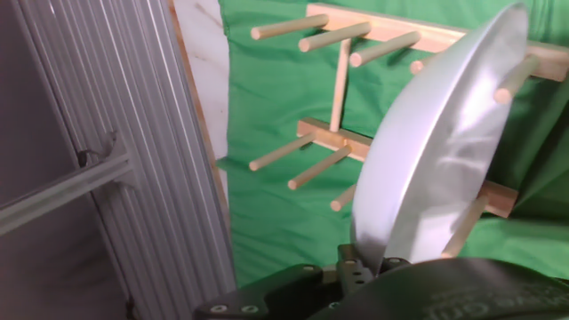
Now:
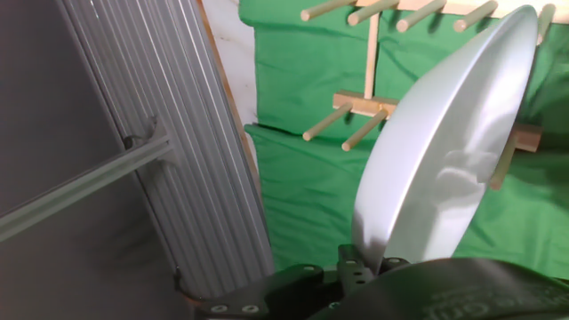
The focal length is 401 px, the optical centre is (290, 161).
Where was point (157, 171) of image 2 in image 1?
[114, 192]
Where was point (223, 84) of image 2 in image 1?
[194, 106]
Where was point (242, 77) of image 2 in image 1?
[216, 100]
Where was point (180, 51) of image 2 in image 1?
[147, 64]
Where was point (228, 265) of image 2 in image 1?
[187, 298]
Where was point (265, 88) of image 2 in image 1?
[242, 115]
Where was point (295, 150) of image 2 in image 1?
[271, 186]
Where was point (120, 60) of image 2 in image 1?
[78, 66]
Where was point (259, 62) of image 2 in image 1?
[236, 86]
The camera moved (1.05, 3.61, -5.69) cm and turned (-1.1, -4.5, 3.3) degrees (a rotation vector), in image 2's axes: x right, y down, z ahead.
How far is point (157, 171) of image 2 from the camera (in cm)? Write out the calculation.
Same point in image 1: (114, 192)
Lens distortion: small
With the camera's turn undone = (114, 192) rotated by (1.1, 4.5, -3.3) degrees = (152, 192)
Shift in y = 192 − 171 = 21 px
Pixels from centre = 192 − 161 = 31 px
Depth = (focal length × move down − pixels from centre × move ahead) / shift = (401 × 3.61 − 31 × (-5.69)) / 21 = (1447.61 − (-176.39)) / 21 = 1624 / 21 = 77.3 cm
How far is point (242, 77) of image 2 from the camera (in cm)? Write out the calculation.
Same point in image 1: (216, 100)
Lens distortion: small
With the camera's turn undone = (216, 100) rotated by (1.1, 4.5, -3.3) degrees = (244, 96)
Shift in y = 96 − 77 = 19 px
Pixels from centre = 96 − 161 = -65 px
Depth = (focal length × move down − pixels from centre × move ahead) / shift = (401 × 3.61 − (-65) × (-5.69)) / 19 = (1447.61 − 369.85) / 19 = 1077.76 / 19 = 56.7 cm
